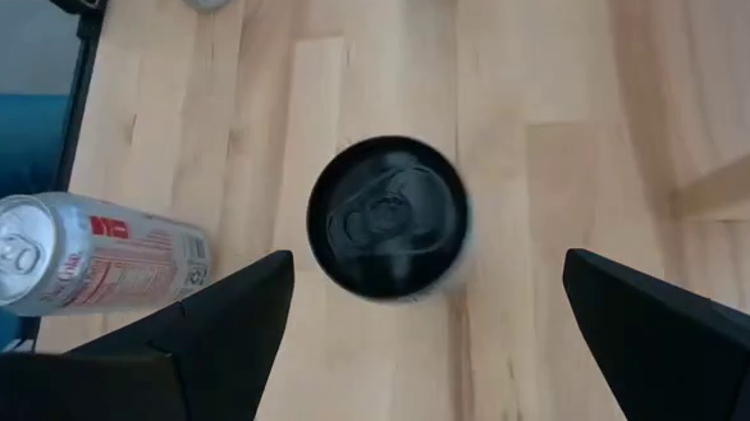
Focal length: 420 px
> Which direction, right or left as seen in the image, should the black-topped can at pixel (388, 210) be nudged to get it closer to the white-and-red can at pixel (88, 256)?
A) left B) right
A
> To make the black-topped can at pixel (388, 210)'s bounding box enclose the white-and-red can at pixel (88, 256) as well, do you extend it on the left or right side?
A) left B) right
A
> Suppose a depth-based mist overlay is applied to the picture. Which of the white-and-red can at pixel (88, 256) or the black-topped can at pixel (388, 210) would be hidden more by the mist?
A) the white-and-red can B) the black-topped can
A
> Imagine walking toward the camera from a point far beyond both objects along its line of sight. Which would you reach second, the white-and-red can at pixel (88, 256) or the black-topped can at pixel (388, 210)?
A) the black-topped can B) the white-and-red can
A
